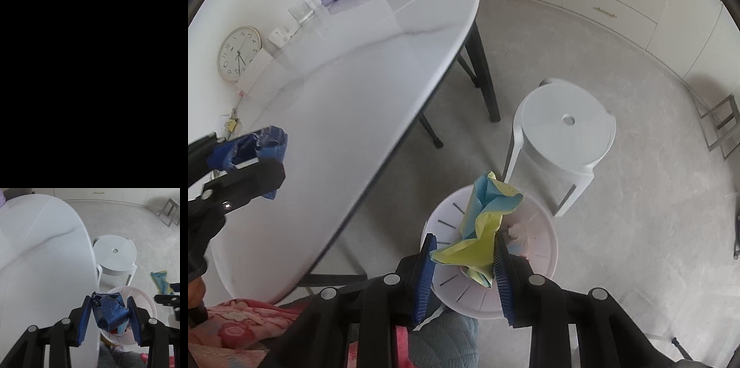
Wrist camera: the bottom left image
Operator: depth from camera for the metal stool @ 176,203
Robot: Roughly 99.8 cm.
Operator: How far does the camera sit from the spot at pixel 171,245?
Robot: Looks like 119.4 cm.
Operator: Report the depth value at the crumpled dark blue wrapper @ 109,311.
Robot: Looks like 10.0 cm.
